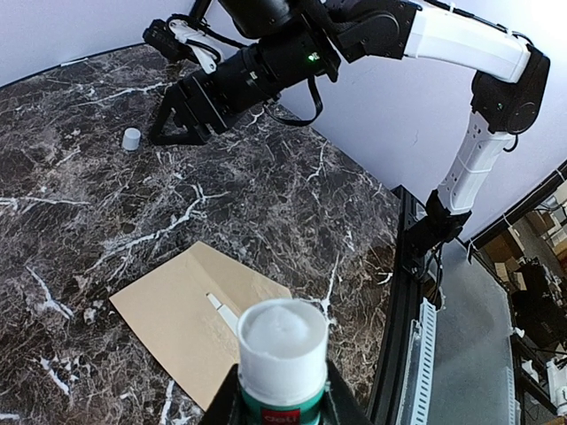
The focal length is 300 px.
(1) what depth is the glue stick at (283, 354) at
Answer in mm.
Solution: 59 mm.
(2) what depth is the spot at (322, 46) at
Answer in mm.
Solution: 237 mm.
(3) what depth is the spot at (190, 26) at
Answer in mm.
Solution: 265 mm.
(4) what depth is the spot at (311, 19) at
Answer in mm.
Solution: 221 mm.
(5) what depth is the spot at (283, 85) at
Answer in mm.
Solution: 264 mm.
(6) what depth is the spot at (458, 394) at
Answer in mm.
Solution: 407 mm.
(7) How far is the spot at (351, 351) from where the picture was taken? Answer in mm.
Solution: 366 mm.
